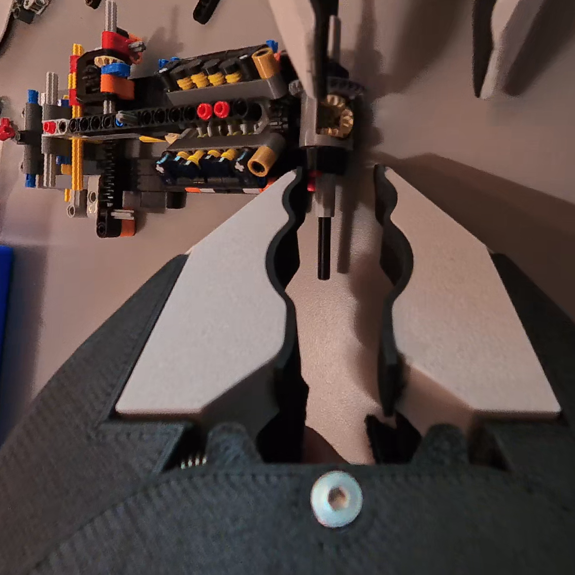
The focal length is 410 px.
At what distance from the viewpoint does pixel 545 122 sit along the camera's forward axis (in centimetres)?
11.3

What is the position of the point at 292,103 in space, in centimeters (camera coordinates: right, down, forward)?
(0.2, -6.8, 13.9)

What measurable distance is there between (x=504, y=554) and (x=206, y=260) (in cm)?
7.3

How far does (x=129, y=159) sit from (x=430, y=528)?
0.654 ft

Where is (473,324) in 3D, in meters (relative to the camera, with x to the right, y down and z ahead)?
(0.035, 0.006, 0.075)

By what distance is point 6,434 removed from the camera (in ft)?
0.972

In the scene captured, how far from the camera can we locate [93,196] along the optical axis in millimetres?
218

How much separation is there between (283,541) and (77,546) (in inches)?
0.89

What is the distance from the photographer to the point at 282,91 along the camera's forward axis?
134 millimetres

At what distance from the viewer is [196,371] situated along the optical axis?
0.245 feet

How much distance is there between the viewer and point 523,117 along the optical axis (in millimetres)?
116

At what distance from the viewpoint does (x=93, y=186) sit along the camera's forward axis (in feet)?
0.743

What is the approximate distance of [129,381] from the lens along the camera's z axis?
0.245 ft

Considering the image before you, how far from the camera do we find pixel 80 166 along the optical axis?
0.678 feet

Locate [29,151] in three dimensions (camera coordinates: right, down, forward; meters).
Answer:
(-0.144, -0.081, 0.241)
